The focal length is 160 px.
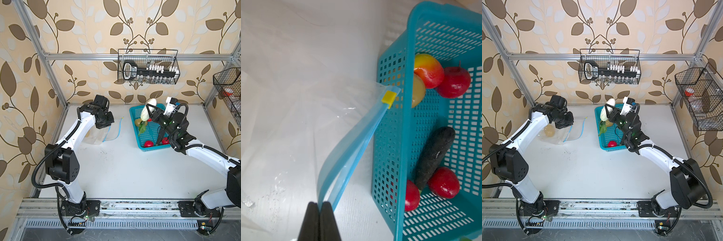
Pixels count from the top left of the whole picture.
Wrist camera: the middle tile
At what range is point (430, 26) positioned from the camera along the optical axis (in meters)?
0.275

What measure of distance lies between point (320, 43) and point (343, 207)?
294 mm

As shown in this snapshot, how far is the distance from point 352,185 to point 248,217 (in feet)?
0.634

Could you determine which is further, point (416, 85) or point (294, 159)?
point (416, 85)

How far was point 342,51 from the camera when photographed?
285mm

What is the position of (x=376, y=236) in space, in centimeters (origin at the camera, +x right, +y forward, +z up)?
(2.8, 37.0, -24.1)

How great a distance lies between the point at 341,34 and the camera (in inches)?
11.06

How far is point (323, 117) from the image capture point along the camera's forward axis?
275 mm

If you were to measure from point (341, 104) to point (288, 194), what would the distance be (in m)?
0.178

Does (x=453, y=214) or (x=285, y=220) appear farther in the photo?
(x=453, y=214)

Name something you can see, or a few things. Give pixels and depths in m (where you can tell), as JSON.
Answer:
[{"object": "yellow slider", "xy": [388, 97]}, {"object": "red-yellow fruit", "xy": [429, 70], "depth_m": 0.341}, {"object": "eggplant", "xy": [433, 156], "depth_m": 0.396}, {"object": "blue zipper", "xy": [353, 151]}, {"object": "turquoise basket", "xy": [412, 53], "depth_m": 0.228}]

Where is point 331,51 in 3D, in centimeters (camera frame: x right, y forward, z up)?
(-5.5, 27.3, 11.3)

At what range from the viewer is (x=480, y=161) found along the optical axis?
0.403 m

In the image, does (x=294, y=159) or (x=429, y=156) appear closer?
(x=294, y=159)

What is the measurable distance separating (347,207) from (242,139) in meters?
0.236

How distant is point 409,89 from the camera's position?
23.1 centimetres

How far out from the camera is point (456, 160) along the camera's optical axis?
430 mm

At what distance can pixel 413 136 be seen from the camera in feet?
1.314
